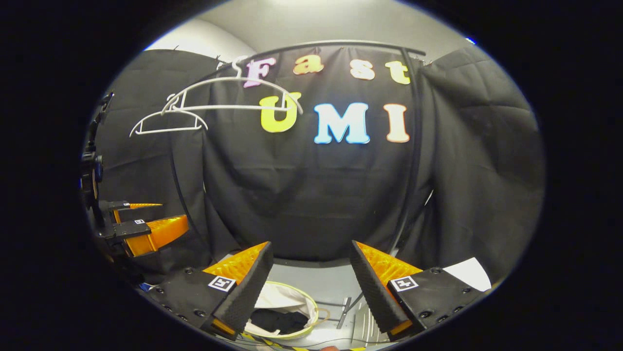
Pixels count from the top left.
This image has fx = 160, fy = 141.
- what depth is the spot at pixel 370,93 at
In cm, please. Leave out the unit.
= 74.9
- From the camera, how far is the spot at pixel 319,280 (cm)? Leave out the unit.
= 84.1
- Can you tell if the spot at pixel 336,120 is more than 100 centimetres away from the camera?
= No
